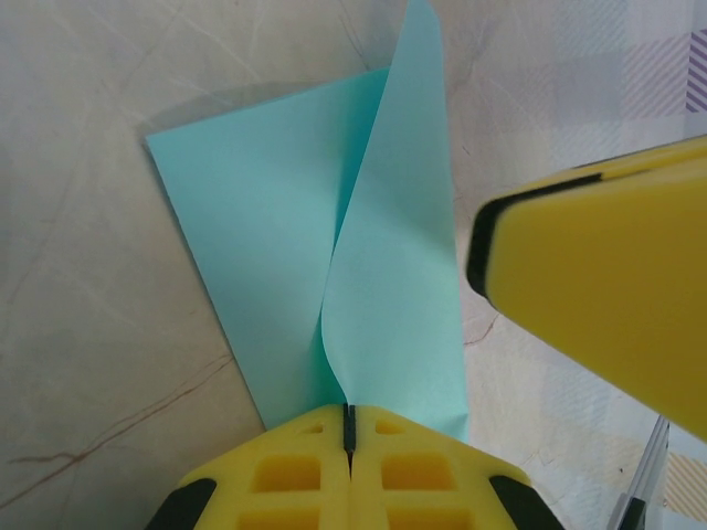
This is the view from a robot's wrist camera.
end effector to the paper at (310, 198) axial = 1.5 cm
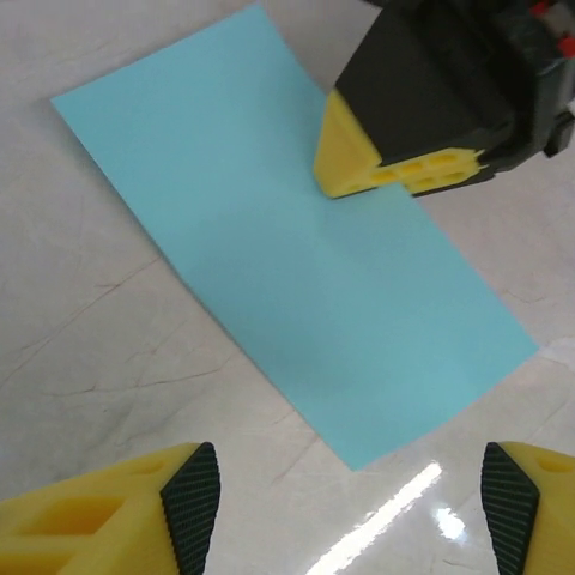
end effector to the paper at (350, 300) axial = 11.1 cm
